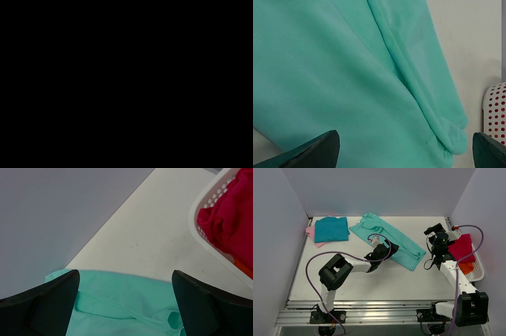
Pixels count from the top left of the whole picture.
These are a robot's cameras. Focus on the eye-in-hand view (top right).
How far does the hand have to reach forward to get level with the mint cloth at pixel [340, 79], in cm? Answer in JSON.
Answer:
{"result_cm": 6.7}
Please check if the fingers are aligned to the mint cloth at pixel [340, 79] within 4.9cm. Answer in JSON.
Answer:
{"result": false}
